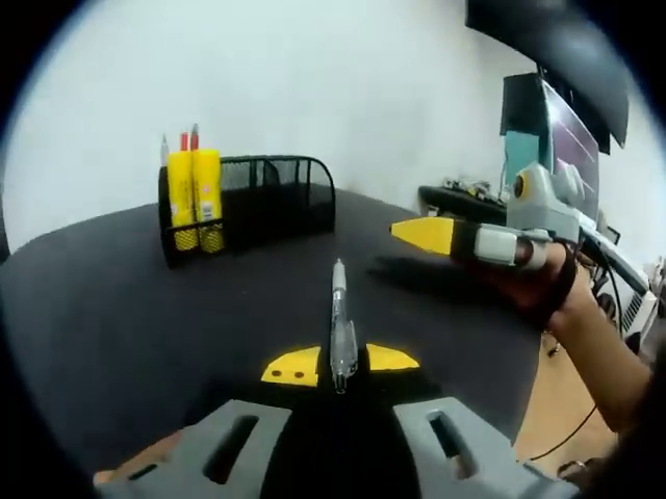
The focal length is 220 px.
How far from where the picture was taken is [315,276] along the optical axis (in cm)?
19.9

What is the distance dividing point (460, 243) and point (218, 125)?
614mm

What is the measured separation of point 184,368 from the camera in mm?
90

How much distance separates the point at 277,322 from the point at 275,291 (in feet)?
0.118

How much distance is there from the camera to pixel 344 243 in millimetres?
271

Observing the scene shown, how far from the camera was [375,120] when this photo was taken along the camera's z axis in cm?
75.8

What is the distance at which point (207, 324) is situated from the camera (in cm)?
12.5

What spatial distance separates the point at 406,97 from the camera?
786mm

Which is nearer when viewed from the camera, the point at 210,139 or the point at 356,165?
the point at 210,139

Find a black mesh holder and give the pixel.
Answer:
(260, 200)

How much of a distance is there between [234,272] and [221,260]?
1.27 inches

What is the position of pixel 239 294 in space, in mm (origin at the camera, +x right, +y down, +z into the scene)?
(-77, 35, 161)

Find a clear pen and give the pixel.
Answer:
[338, 322]

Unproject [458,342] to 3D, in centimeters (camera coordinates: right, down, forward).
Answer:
(8.6, 6.5, 12.8)

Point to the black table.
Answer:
(125, 312)

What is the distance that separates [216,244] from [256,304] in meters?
0.107

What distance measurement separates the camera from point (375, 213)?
423 millimetres

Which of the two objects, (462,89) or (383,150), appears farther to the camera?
(462,89)

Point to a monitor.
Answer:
(552, 114)

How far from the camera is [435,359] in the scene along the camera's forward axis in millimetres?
116
